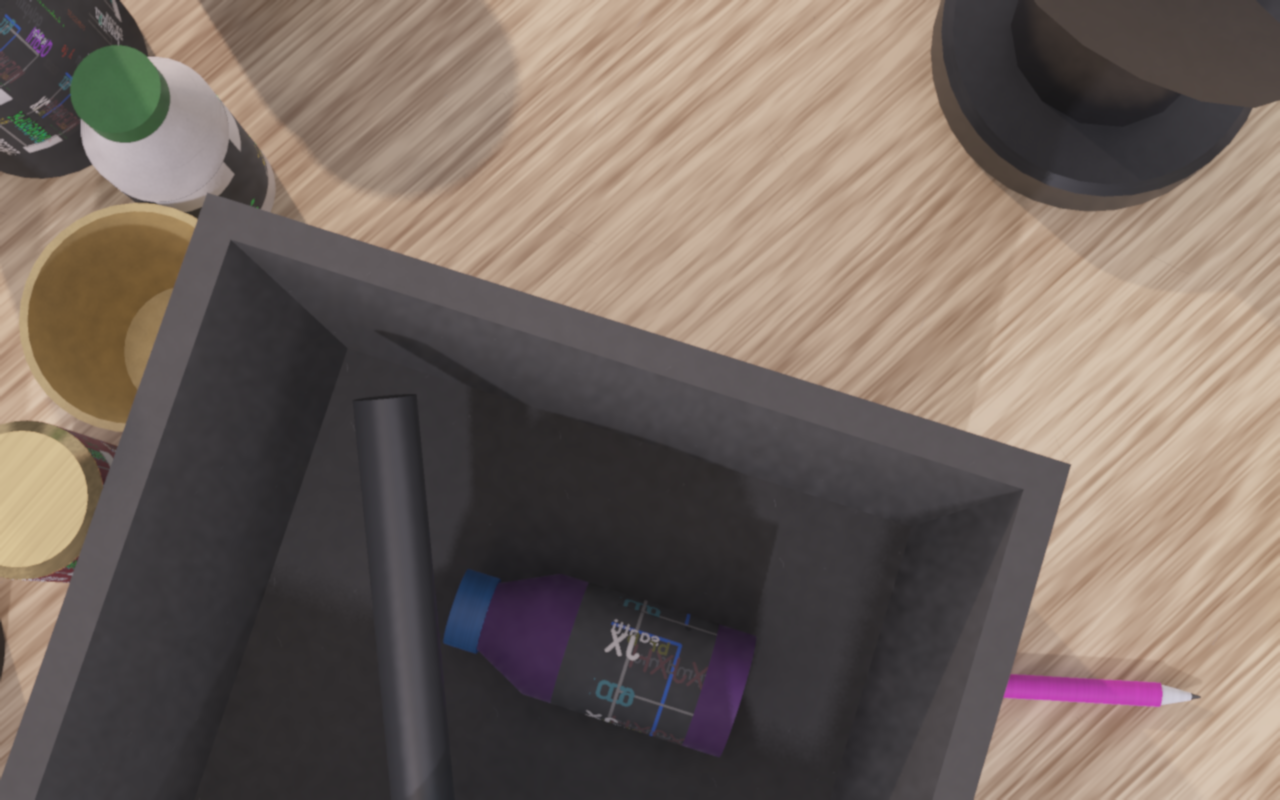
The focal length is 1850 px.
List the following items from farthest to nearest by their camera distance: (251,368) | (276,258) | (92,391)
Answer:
(92,391), (251,368), (276,258)

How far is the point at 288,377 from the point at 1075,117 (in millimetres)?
319

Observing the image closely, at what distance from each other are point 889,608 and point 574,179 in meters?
0.215

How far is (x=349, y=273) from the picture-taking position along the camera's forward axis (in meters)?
0.533

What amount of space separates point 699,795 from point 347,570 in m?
0.165

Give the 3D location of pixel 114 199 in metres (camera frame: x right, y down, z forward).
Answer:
(-0.215, -0.082, 0.760)

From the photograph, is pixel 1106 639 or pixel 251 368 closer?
pixel 251 368

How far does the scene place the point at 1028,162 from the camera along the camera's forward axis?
0.727 m

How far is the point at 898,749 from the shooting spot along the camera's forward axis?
0.601m

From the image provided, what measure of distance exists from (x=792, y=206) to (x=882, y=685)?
0.661ft

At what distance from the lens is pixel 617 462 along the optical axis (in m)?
0.745

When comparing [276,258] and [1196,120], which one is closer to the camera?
[276,258]

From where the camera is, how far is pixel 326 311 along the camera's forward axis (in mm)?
641

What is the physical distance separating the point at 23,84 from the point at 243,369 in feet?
0.499

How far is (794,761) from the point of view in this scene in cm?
73.1

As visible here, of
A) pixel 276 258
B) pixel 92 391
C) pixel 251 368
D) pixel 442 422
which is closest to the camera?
pixel 276 258

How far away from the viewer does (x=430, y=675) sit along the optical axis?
63.1 centimetres

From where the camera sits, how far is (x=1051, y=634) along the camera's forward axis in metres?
0.740

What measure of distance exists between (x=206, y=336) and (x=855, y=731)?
31.1cm

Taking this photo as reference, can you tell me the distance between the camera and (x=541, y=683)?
69.4cm

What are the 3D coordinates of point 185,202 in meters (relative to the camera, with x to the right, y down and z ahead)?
(-0.166, -0.072, 0.678)

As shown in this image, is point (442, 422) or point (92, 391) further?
point (442, 422)

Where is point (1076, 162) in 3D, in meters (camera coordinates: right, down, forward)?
(0.171, -0.093, 0.726)
